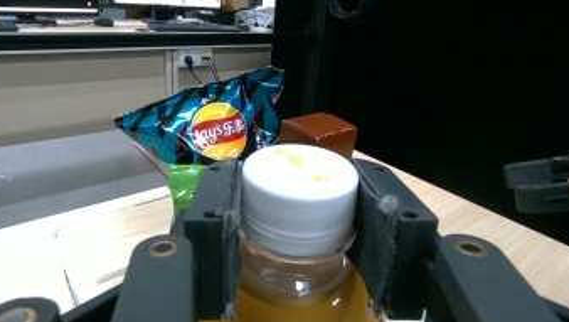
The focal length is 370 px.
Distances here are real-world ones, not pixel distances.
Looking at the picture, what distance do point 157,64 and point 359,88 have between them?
0.883 m

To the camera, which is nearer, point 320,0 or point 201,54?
point 320,0

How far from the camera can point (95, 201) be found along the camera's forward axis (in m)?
1.644

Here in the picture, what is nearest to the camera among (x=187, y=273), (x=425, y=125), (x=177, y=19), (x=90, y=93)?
(x=187, y=273)

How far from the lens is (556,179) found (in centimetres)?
34.5

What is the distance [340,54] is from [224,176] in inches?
58.55

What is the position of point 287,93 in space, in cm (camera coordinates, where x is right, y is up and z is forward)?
(0.8, 28.9, 157.8)

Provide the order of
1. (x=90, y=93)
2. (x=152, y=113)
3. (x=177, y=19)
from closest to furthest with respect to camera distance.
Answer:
(x=152, y=113) < (x=90, y=93) < (x=177, y=19)

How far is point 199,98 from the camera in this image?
356 mm

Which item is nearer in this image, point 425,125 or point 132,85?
point 425,125

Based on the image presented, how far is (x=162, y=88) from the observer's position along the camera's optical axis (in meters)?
1.662

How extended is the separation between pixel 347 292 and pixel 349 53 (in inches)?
57.85

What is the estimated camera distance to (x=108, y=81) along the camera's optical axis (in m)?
1.495

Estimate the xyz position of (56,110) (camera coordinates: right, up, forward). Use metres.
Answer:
(-0.916, 0.203, 1.409)

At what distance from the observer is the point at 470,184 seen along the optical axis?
1232 mm

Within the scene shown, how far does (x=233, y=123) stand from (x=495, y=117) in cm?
103.7

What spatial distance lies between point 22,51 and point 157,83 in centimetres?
76.7

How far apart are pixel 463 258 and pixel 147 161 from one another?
217.3 cm

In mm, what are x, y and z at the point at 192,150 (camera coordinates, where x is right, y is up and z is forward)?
(-86, 9, 337)

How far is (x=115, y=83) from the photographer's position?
4.974 ft

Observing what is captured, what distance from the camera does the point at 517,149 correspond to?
110.8 centimetres

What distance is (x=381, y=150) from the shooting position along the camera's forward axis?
1453mm

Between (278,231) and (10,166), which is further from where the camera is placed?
(10,166)
